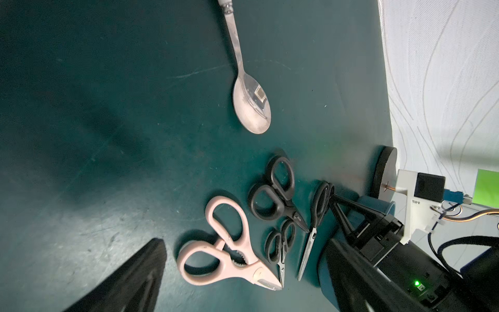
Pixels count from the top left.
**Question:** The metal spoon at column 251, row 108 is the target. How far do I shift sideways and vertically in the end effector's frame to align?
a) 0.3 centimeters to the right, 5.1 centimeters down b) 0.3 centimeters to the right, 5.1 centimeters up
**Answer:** b) 0.3 centimeters to the right, 5.1 centimeters up

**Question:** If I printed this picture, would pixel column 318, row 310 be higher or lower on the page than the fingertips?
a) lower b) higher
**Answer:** a) lower

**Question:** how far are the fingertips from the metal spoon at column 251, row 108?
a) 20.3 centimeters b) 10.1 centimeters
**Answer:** b) 10.1 centimeters

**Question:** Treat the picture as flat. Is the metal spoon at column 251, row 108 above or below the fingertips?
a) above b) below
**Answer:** a) above

